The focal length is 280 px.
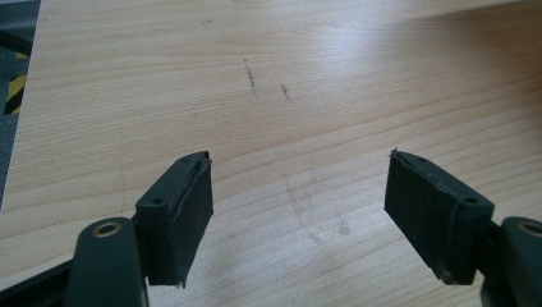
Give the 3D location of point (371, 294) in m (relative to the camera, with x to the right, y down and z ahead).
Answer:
(0.047, 0.066, 0.130)

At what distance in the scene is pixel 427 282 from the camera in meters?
0.134

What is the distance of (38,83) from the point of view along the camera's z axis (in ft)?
0.619

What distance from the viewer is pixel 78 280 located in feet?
0.166

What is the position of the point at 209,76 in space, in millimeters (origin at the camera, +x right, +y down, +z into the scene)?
(-45, -56, 201)

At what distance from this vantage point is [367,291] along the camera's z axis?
0.429ft

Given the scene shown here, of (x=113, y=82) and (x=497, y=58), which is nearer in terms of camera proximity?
(x=113, y=82)

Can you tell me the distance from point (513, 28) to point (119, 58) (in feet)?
1.118

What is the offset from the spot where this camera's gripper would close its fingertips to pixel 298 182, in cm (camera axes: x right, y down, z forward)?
(0.6, 0.9, 4.6)

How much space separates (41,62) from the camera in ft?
0.655

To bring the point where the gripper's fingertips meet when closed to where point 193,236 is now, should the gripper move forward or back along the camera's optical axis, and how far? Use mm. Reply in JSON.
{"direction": "back", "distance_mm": 30}

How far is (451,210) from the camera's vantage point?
0.231 feet

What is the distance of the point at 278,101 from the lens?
0.192 meters

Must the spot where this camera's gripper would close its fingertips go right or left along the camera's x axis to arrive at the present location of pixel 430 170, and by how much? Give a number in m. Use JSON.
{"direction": "right", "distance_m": 0.039}

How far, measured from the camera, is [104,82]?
0.633 feet

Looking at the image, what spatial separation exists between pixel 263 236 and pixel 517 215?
0.143 meters

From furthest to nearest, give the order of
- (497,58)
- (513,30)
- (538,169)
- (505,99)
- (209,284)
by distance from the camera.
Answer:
(513,30) > (497,58) > (505,99) > (538,169) > (209,284)

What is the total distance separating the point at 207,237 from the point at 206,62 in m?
0.132

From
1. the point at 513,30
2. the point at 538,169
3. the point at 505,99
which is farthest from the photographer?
the point at 513,30

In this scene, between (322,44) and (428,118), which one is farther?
(322,44)

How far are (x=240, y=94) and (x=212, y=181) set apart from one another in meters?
0.068

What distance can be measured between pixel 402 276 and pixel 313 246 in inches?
1.76

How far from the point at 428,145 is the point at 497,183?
0.143 feet

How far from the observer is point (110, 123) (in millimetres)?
175

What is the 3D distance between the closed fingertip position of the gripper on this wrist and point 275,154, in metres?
0.056

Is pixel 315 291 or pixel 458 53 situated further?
pixel 458 53

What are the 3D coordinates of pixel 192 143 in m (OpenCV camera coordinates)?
(-0.048, -0.006, 0.170)
